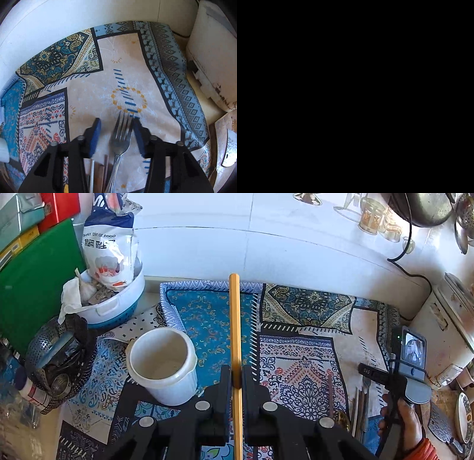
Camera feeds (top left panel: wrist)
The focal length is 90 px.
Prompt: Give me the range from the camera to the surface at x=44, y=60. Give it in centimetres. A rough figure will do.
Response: 15 cm

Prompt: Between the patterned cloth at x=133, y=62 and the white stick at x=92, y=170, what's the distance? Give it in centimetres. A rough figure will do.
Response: 20 cm

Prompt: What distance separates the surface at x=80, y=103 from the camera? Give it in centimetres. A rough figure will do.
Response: 14 cm

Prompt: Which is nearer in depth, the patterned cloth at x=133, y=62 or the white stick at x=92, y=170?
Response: The white stick

